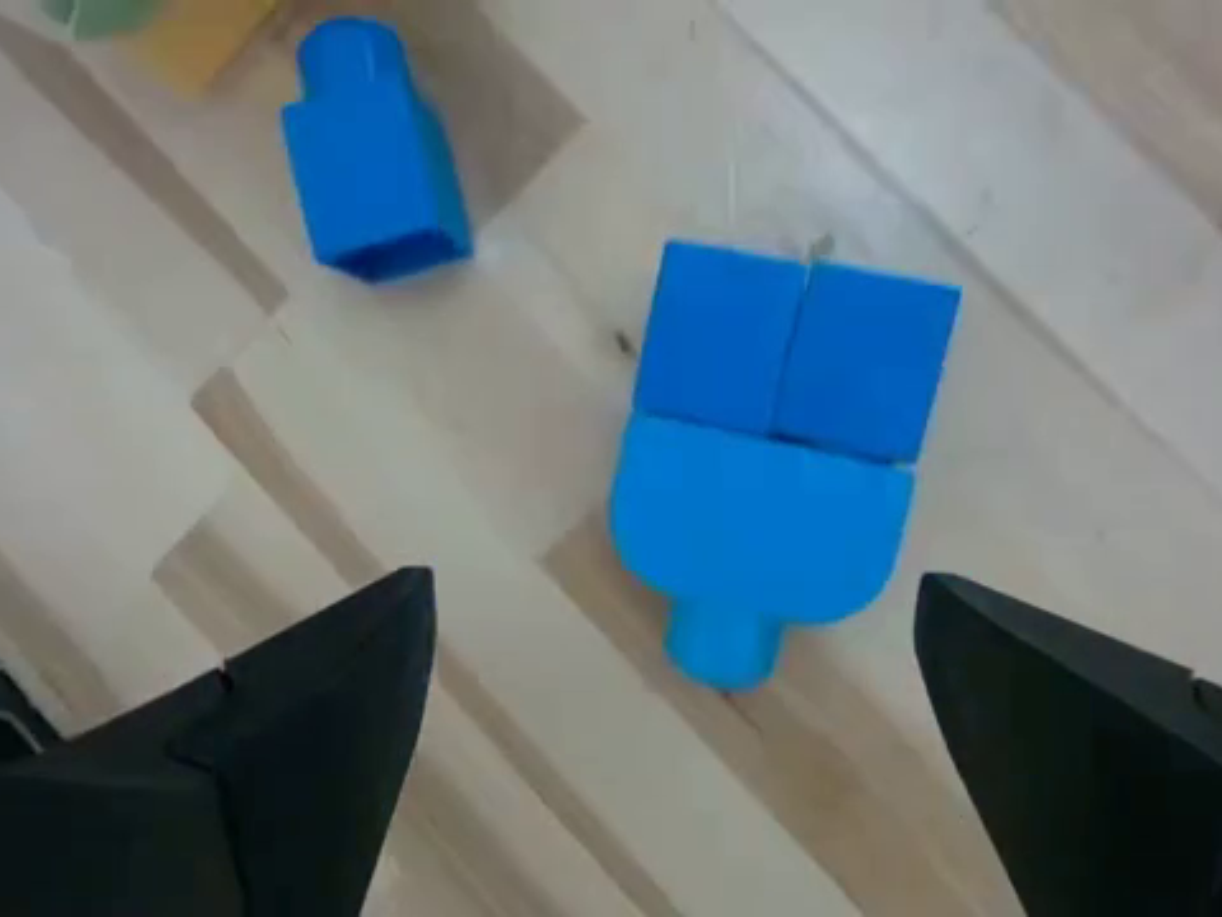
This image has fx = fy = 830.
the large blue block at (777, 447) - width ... 6 centimetres
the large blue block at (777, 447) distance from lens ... 18 centimetres
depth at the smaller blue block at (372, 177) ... 19 centimetres
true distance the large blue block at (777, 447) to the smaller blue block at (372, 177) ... 11 centimetres
